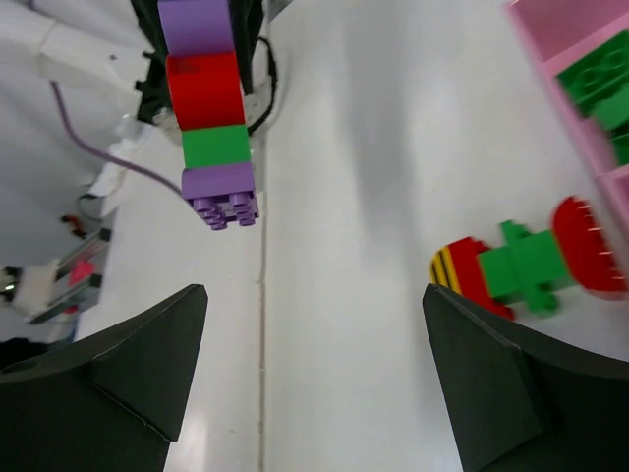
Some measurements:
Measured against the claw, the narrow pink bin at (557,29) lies right.
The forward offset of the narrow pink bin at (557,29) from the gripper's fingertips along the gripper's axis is 21.8 cm.
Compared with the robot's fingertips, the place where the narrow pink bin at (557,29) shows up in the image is higher.
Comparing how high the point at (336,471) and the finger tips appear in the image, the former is lower.
